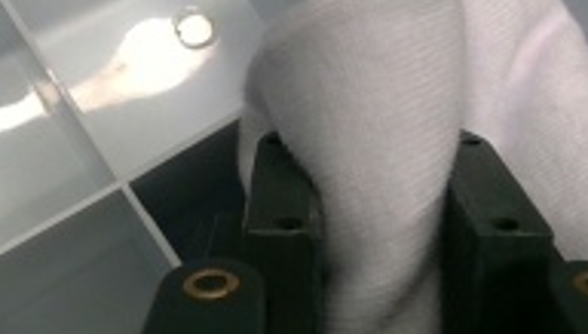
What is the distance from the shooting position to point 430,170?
8.6cm

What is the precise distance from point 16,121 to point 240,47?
0.297 feet

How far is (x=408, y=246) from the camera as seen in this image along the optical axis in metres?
0.086

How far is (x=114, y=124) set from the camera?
9.92 inches

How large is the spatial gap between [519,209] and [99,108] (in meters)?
0.202

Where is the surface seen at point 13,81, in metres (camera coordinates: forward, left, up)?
(0.255, 0.107, 0.033)

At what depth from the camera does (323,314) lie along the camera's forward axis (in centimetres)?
9.0

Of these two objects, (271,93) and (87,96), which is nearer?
(271,93)

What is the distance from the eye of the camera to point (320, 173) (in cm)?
8.9

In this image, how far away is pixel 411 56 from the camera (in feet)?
0.279

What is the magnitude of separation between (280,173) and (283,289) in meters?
0.018

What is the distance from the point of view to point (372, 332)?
0.289 ft

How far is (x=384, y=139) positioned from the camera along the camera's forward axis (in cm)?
8.5

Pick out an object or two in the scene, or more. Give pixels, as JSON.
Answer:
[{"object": "folded white cloth", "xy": [512, 154]}]

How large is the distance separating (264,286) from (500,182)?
0.116 feet

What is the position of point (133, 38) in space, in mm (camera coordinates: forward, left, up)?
(262, 63, 51)

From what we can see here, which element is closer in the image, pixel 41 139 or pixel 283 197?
pixel 283 197
